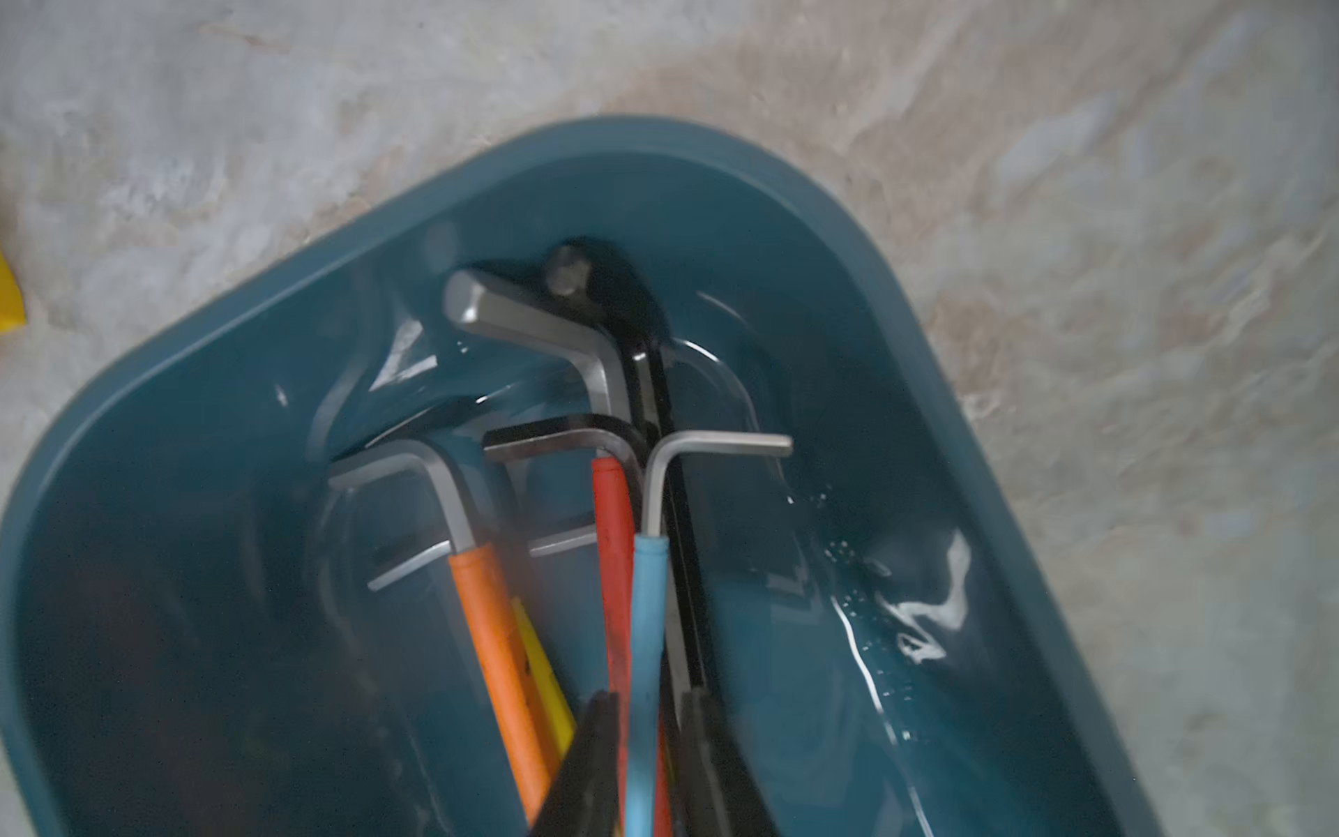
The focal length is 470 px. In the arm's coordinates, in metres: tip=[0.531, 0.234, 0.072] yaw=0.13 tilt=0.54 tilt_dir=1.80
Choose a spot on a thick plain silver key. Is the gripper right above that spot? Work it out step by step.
Thick plain silver key: at (536, 322)
Going straight down, the gripper lands at: (655, 702)
Error right in the image ≈ -0.024 m
Error up in the image ≈ 0.072 m
Image right, in the arm's axes = (cos(yaw), sin(yaw)) = (cos(0.13), sin(0.13)) = (0.992, 0.130)
Image up, in the arm's axes = (-sin(yaw), cos(yaw)) = (-0.130, 0.992)
Move = error right * image right + error up * image up = -0.024 * (0.992, 0.130) + 0.072 * (-0.130, 0.992) = (-0.033, 0.068) m
Goal = tip + move = (0.531, 0.234) + (-0.033, 0.068) = (0.498, 0.302) m
Length of the move = sqrt((-0.033)^2 + 0.068^2) = 0.076 m
Lined up (within 0.02 m)? 0.076 >= 0.02, so no
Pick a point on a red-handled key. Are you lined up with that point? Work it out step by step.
Red-handled key: at (611, 520)
Going straight down, the gripper lands at: (655, 702)
Error right in the image ≈ -0.013 m
Error up in the image ≈ 0.032 m
Image right, in the arm's axes = (cos(yaw), sin(yaw)) = (cos(0.13), sin(0.13)) = (0.992, 0.130)
Image up, in the arm's axes = (-sin(yaw), cos(yaw)) = (-0.130, 0.992)
Move = error right * image right + error up * image up = -0.013 * (0.992, 0.130) + 0.032 * (-0.130, 0.992) = (-0.017, 0.030) m
Goal = tip + move = (0.531, 0.234) + (-0.017, 0.030) = (0.514, 0.264) m
Length of the move = sqrt((-0.017)^2 + 0.030^2) = 0.034 m
Lined up (within 0.02 m)? 0.034 >= 0.02, so no
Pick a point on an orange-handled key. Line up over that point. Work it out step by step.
Orange-handled key: at (494, 624)
Going straight down, the gripper lands at: (655, 702)
Error right in the image ≈ -0.045 m
Error up in the image ≈ 0.006 m
Image right, in the arm's axes = (cos(yaw), sin(yaw)) = (cos(0.13), sin(0.13)) = (0.992, 0.130)
Image up, in the arm's axes = (-sin(yaw), cos(yaw)) = (-0.130, 0.992)
Move = error right * image right + error up * image up = -0.045 * (0.992, 0.130) + 0.006 * (-0.130, 0.992) = (-0.045, 0.000) m
Goal = tip + move = (0.531, 0.234) + (-0.045, 0.000) = (0.486, 0.234) m
Length of the move = sqrt((-0.045)^2 + 0.000^2) = 0.045 m
Already lined up (within 0.02 m)? 0.045 >= 0.02, so no
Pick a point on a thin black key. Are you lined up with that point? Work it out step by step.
Thin black key: at (656, 377)
Going straight down, the gripper lands at: (655, 702)
Error right in the image ≈ -0.002 m
Error up in the image ≈ 0.068 m
Image right, in the arm's axes = (cos(yaw), sin(yaw)) = (cos(0.13), sin(0.13)) = (0.992, 0.130)
Image up, in the arm's axes = (-sin(yaw), cos(yaw)) = (-0.130, 0.992)
Move = error right * image right + error up * image up = -0.002 * (0.992, 0.130) + 0.068 * (-0.130, 0.992) = (-0.011, 0.067) m
Goal = tip + move = (0.531, 0.234) + (-0.011, 0.067) = (0.520, 0.301) m
Length of the move = sqrt((-0.011)^2 + 0.067^2) = 0.068 m
Lined up (within 0.02 m)? 0.068 >= 0.02, so no
